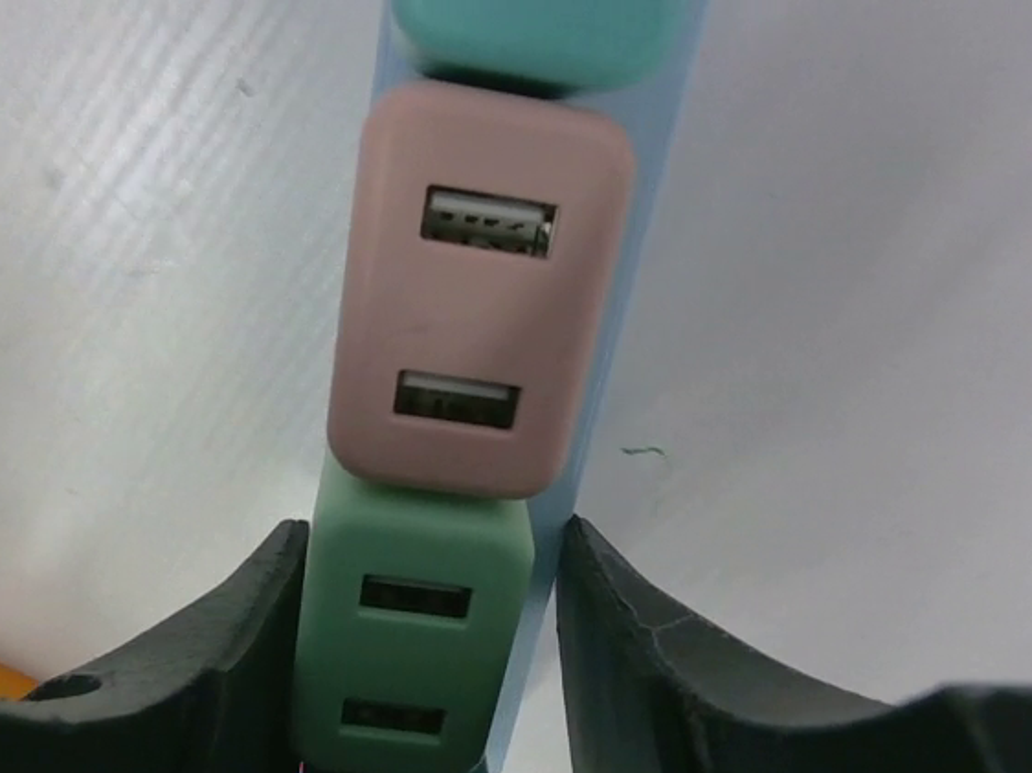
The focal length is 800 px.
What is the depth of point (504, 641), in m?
0.097
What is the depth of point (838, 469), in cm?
16.6
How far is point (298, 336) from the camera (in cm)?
15.2
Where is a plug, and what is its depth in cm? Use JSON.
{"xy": [496, 173], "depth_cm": 7.5}
